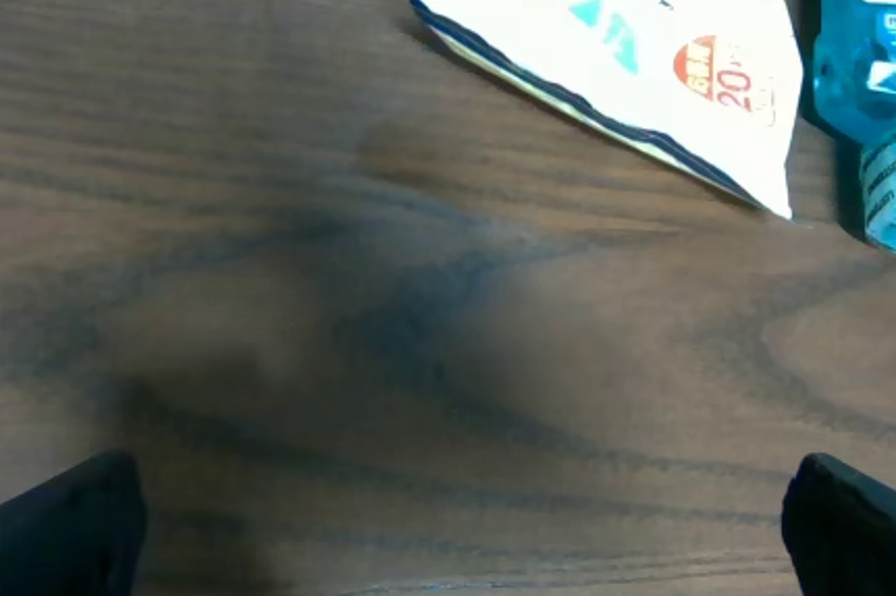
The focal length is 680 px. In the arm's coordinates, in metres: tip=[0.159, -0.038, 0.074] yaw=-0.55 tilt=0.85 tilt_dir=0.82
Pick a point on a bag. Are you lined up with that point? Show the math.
Bag: pixel (622, 3)
Going straight down, the gripper lands at: (382, 501)
Offset right in the picture ≈ 0.064 m
Offset up in the picture ≈ 0.146 m
Picture right, in the arm's axes = (cos(yaw), sin(yaw)) = (cos(-0.55), sin(-0.55)) = (0.853, -0.523)
Picture up, in the arm's axes = (-sin(yaw), cos(yaw)) = (0.523, 0.853)
Move = offset right × picture right + offset up × picture up = 0.064 × (0.853, -0.523) + 0.146 × (0.523, 0.853) = (0.131, 0.091) m
Target = tip + move = (0.159, -0.038) + (0.131, 0.091) = (0.290, 0.053) m
Distance to move = √(0.131² + 0.091²) = 0.160 m
Lined up (within 0.02 m)? 0.160 ≥ 0.02, so no
